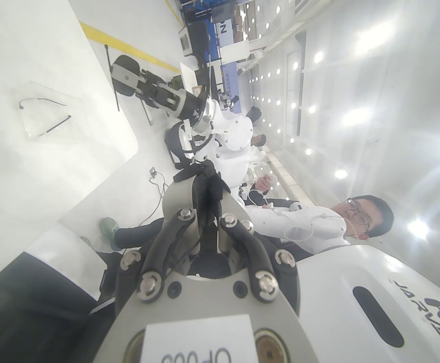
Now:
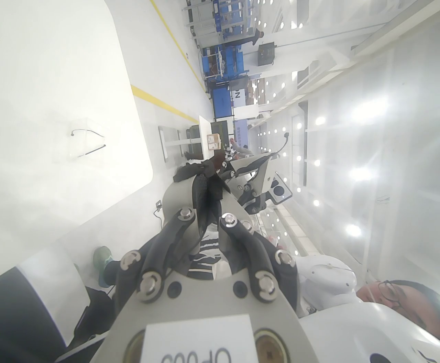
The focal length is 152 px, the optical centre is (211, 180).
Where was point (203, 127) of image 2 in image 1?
[186, 78]
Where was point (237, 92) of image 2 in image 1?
[222, 24]
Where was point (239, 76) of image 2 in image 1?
[223, 1]
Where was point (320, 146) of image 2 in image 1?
[316, 90]
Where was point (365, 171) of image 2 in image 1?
[360, 114]
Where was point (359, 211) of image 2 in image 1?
[348, 155]
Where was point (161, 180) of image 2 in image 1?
[149, 147]
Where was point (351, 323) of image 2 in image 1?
[339, 264]
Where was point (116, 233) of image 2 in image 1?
[116, 204]
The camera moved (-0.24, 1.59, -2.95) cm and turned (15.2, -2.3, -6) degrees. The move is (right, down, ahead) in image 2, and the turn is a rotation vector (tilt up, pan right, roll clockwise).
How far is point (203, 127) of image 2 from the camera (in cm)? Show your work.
Match in image 1: (186, 78)
Lens distortion: small
Corrected for the turn = (186, 78) rotated by (-15.2, 2.3, 6) degrees = (202, 127)
Parallax in x = 202 - 203 = -1 px, too small to triangulate
Estimated depth ≈ 203.3 cm
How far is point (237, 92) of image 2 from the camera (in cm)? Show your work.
Match in image 1: (222, 24)
Lens distortion: small
Corrected for the turn = (222, 24) rotated by (-15.2, 2.3, 6) degrees = (237, 92)
Parallax in x = 237 - 237 = 0 px, too small to triangulate
Estimated depth ≈ 602.7 cm
